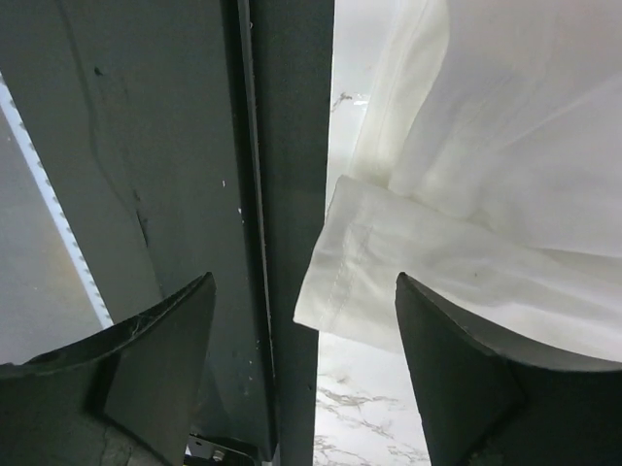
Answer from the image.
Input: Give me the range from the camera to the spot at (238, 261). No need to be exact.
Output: 8 inches
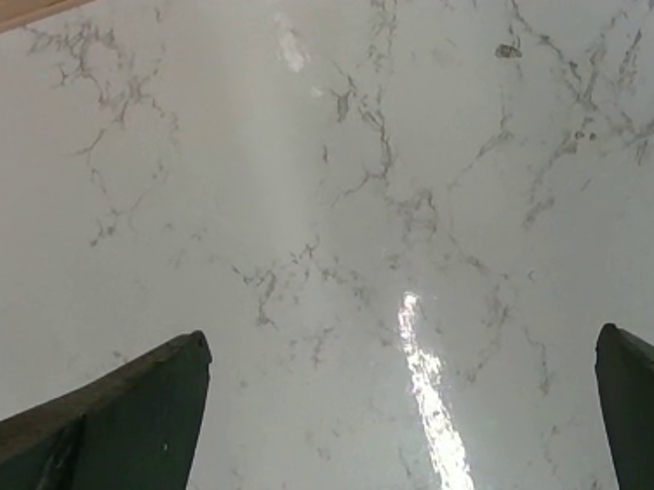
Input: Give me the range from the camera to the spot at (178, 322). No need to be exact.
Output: 12 inches
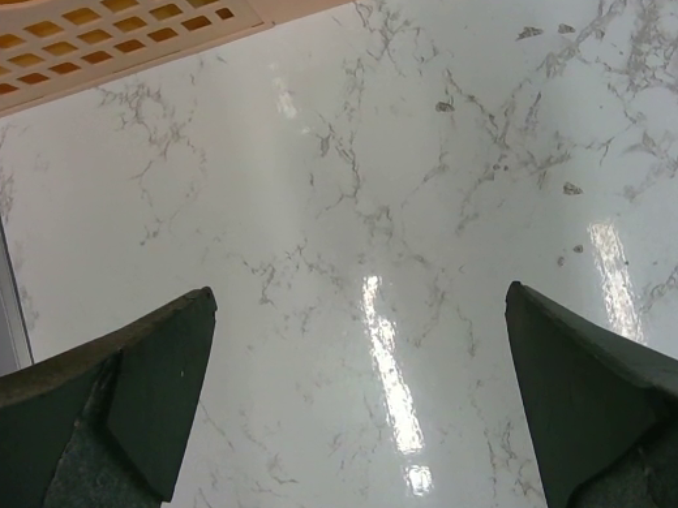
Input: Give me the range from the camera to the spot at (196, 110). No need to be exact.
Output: 12 inches
